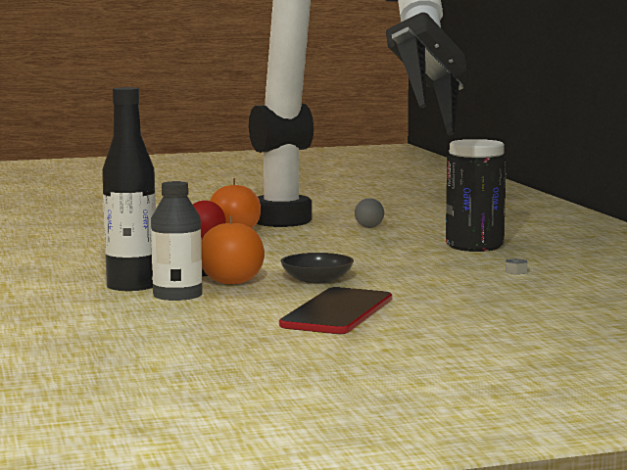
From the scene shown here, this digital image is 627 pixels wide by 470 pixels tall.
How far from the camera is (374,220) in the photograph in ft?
6.040

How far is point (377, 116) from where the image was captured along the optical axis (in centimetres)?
444.1

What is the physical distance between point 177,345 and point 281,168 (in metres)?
0.625

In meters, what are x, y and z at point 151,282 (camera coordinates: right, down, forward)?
(-0.189, 0.055, 1.512)

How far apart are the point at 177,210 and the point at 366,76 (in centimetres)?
302.6

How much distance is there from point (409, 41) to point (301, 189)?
0.727 meters

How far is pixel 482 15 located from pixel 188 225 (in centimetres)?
108.5

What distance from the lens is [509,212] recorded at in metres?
1.970

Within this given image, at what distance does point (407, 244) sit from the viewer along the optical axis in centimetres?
174.9

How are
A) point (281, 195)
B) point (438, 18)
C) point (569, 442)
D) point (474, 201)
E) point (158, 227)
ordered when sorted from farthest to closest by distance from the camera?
point (281, 195) → point (474, 201) → point (438, 18) → point (158, 227) → point (569, 442)

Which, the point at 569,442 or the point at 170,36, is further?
the point at 170,36

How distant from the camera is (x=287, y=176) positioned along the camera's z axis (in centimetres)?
187.1

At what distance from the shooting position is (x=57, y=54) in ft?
13.896

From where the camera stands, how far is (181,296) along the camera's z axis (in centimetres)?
145.6

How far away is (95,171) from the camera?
2389 millimetres

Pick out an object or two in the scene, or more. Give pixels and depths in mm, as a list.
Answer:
- bottle (127,199): 1478 mm

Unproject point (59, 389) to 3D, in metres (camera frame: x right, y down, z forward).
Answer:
(-0.225, 0.137, 1.150)
